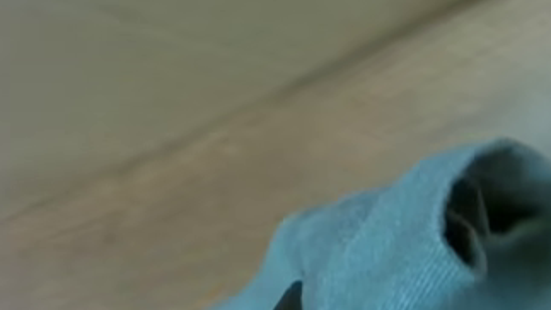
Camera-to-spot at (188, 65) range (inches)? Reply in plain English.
Roughly 15.0 inches from the viewpoint.
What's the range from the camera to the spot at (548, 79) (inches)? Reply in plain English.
12.6 inches.
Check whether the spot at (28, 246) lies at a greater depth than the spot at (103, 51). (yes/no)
yes
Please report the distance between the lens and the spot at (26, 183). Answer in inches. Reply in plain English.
I'd estimate 23.4 inches.
